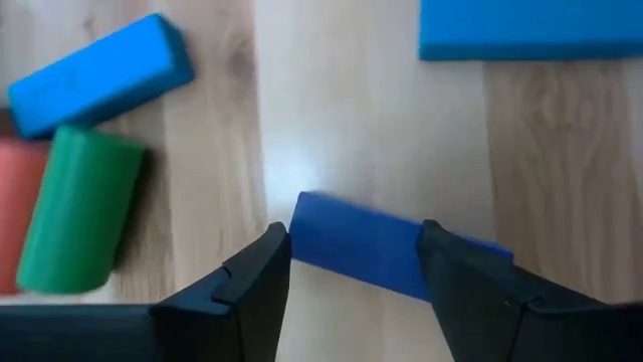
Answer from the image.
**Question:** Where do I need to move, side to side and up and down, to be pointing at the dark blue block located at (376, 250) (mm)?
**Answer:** right 7 mm, down 4 mm

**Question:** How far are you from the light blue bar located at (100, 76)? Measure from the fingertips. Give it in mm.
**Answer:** 113 mm

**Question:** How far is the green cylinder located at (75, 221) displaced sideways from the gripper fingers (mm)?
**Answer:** left 101 mm

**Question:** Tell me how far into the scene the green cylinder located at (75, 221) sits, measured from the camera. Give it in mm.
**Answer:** 118 mm

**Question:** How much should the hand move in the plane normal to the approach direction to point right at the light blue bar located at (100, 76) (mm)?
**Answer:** left 95 mm, up 52 mm

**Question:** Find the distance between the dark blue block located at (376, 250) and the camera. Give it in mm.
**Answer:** 110 mm

